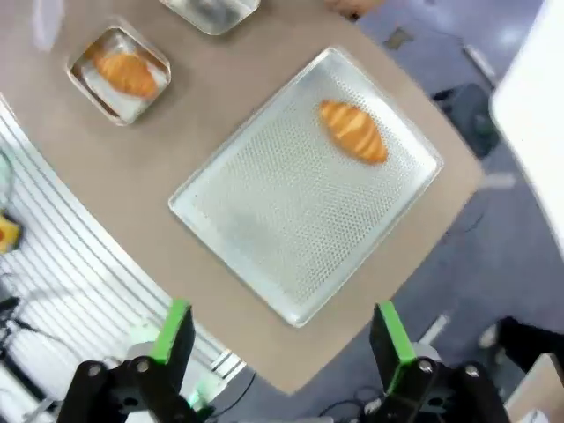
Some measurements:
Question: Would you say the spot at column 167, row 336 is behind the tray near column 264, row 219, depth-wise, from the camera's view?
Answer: No.

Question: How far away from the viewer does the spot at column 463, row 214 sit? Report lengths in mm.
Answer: The spot at column 463, row 214 sits about 1544 millimetres away.

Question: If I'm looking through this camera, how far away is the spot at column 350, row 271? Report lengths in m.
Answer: It's 0.541 metres away.

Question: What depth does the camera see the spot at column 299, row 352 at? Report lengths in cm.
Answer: Roughly 53.9 centimetres from the viewpoint.

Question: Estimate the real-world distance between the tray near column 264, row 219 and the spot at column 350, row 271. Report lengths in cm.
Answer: Close to 17.2 centimetres.

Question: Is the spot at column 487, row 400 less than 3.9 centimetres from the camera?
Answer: No.

